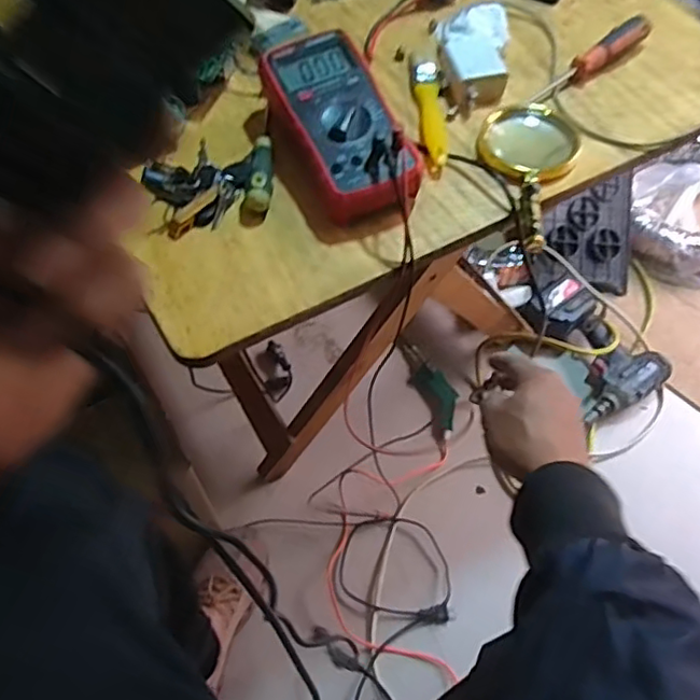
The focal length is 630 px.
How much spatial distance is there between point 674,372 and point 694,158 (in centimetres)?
49.0

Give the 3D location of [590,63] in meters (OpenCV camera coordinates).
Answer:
(0.232, -0.275, 0.665)

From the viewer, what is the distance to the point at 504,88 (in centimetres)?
65.7

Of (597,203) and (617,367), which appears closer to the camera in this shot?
(617,367)

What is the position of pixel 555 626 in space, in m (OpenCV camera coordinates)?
(0.112, 0.151, 0.339)

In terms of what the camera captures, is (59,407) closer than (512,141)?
Yes

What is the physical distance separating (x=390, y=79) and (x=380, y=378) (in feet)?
1.869

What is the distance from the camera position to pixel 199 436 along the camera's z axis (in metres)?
1.024

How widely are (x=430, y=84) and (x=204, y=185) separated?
24.8 cm

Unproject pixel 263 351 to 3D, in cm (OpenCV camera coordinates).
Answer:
(-15.5, 0.5, 111.7)

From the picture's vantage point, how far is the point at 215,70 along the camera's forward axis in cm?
62.5

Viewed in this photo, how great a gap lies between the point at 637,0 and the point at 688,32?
67mm

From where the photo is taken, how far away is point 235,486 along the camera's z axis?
98.8 centimetres

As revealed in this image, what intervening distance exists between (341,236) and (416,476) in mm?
553

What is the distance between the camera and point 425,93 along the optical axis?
648 millimetres

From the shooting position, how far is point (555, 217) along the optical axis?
1.175 meters

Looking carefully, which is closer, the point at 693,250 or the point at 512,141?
the point at 512,141

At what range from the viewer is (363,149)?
55.9 centimetres

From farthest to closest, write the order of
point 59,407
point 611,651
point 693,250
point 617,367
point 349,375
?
point 693,250 > point 617,367 > point 349,375 > point 611,651 > point 59,407

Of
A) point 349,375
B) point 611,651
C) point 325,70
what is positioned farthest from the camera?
point 349,375

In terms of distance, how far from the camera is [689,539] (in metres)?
1.025

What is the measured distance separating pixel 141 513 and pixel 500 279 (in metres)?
0.840

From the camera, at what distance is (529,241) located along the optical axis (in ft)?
1.819
